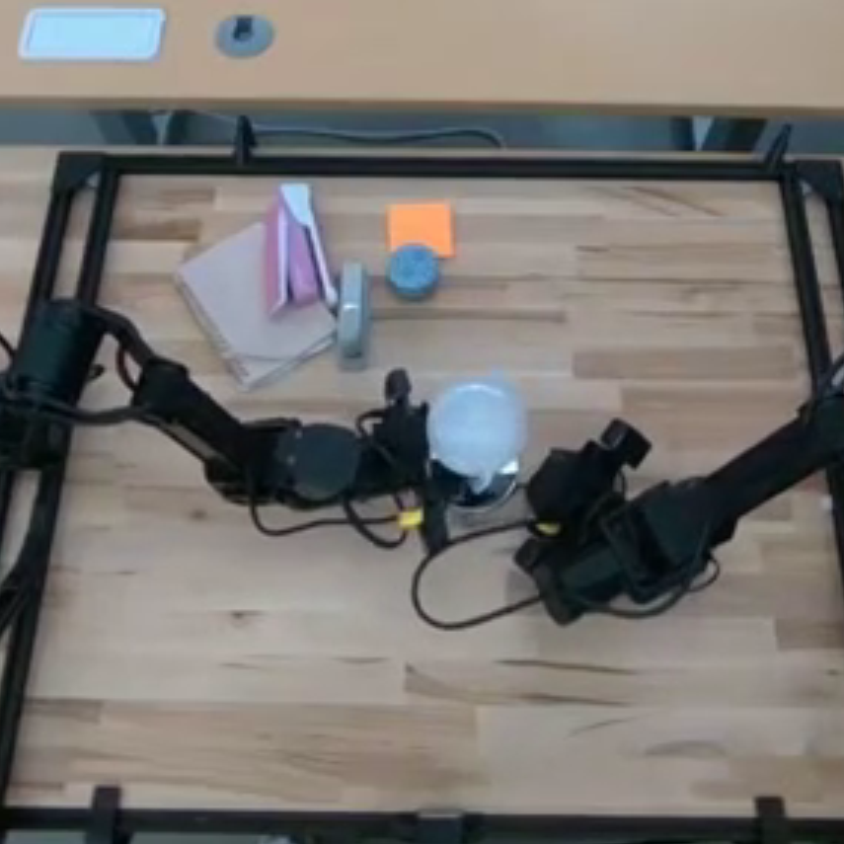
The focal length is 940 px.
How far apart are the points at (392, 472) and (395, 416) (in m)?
0.053
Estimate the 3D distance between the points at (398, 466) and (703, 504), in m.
0.272
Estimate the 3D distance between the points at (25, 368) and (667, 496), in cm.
52.4
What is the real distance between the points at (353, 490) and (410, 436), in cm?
8.7
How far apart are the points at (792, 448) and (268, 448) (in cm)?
47.2
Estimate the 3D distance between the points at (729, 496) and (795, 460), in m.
0.070
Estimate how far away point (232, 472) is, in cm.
87.1
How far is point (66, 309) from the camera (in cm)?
72.9
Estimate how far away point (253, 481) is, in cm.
88.2
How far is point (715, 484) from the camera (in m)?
0.770
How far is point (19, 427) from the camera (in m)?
0.895
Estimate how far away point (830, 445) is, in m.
0.685
